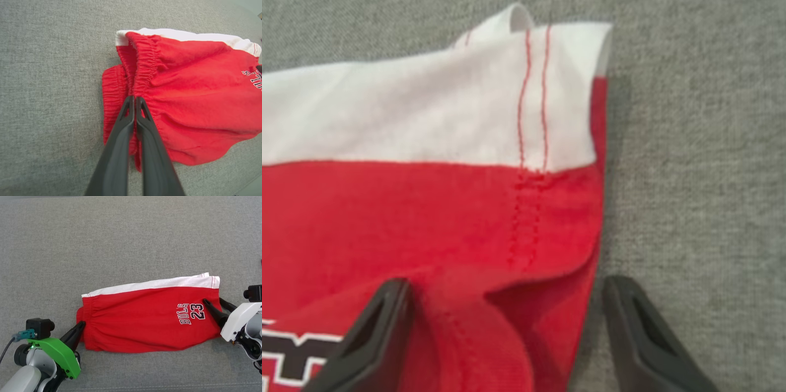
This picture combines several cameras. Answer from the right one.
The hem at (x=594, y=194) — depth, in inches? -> 3.8
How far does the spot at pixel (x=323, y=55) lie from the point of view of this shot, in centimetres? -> 14.8
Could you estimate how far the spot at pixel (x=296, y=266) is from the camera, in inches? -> 4.7
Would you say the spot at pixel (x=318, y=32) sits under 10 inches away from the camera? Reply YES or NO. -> YES
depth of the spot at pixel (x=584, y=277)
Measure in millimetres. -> 92
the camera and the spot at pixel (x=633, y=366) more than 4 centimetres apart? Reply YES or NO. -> YES
